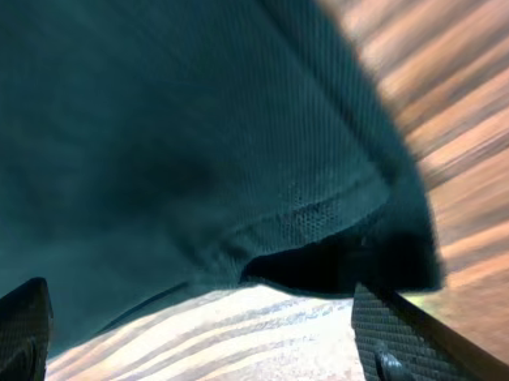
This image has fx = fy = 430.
**Question:** gripper has to go left to reach the black fabric located at (94,121)? Reply YES or NO.
**Answer:** YES

**Question:** So how far away from us is the black fabric located at (94,121) in this picture?
**Answer:** Somewhere near 8.7 cm.

